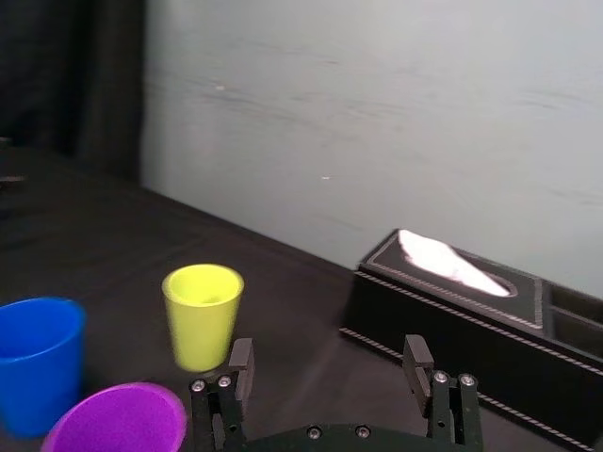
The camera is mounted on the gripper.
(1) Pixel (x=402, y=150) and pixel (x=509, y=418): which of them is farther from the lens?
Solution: pixel (x=402, y=150)
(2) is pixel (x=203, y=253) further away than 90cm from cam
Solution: no
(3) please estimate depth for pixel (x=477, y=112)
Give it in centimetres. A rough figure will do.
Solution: 63
